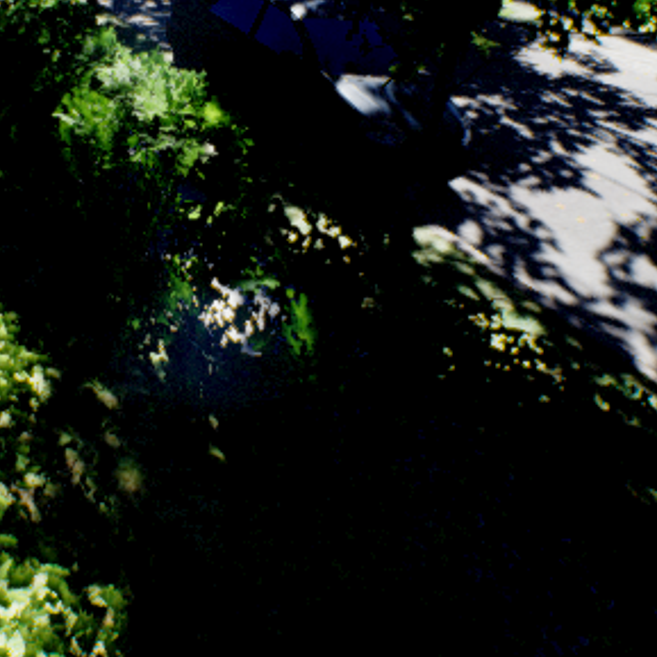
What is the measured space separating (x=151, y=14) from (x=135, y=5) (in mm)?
601

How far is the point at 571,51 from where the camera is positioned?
622 inches

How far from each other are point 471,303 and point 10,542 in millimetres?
2374

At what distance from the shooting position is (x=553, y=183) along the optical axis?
993 centimetres

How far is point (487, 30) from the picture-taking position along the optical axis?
16130 millimetres

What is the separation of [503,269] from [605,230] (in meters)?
2.09

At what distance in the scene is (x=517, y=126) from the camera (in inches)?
450

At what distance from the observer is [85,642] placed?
3293 mm

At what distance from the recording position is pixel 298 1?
888 centimetres

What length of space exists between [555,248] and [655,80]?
842 cm

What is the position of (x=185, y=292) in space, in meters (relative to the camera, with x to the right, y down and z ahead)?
(-0.88, -0.23, 4.37)

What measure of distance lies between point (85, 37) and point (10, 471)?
4.23 meters

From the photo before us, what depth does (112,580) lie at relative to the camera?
3738mm

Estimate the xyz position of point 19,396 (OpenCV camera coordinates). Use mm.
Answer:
(-1762, 382, 4041)

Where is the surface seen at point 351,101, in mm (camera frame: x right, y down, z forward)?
(242, -2543, 7943)

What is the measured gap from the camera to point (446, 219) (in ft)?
28.0

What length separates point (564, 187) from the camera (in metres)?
9.88
